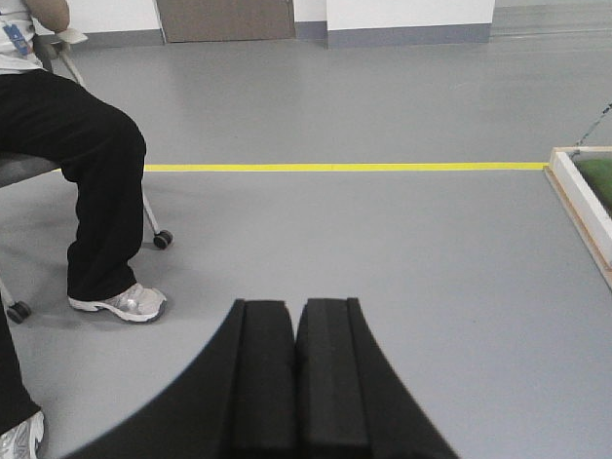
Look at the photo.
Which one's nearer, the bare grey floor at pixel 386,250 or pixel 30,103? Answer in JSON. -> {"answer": "pixel 30,103"}
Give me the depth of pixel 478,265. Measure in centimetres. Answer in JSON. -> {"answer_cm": 139}
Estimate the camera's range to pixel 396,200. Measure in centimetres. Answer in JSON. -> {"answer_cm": 167}
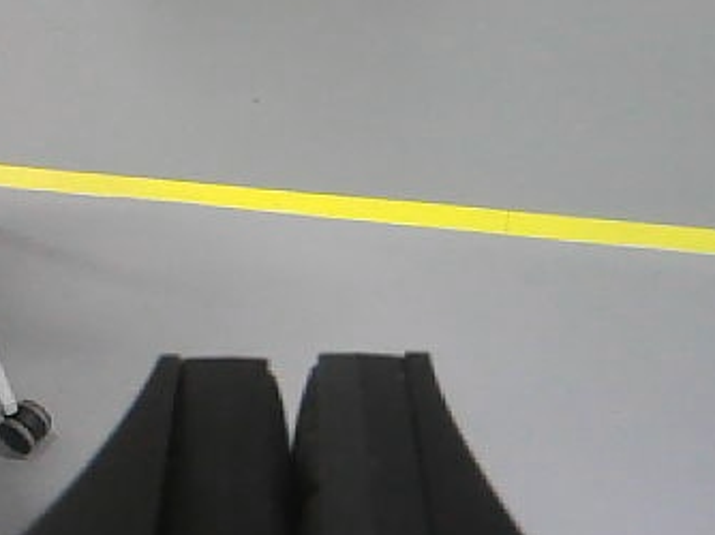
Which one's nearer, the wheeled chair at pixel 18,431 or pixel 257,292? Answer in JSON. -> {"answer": "wheeled chair at pixel 18,431"}
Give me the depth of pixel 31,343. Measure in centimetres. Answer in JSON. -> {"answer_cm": 137}
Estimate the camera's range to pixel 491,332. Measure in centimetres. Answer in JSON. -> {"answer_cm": 137}
